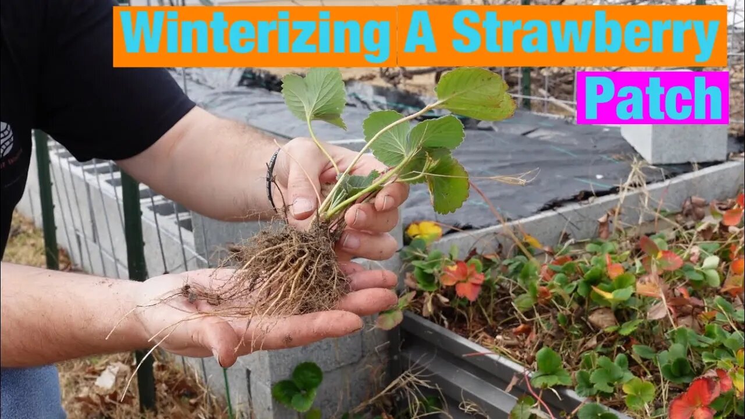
Which is at a greater distance from the camera, the bracelet at column 271, row 178 or the cinder block at column 678, row 142? cinder block
How far is the cinder block at column 678, row 142 from the bracelet at column 271, row 178, in feet? 3.2
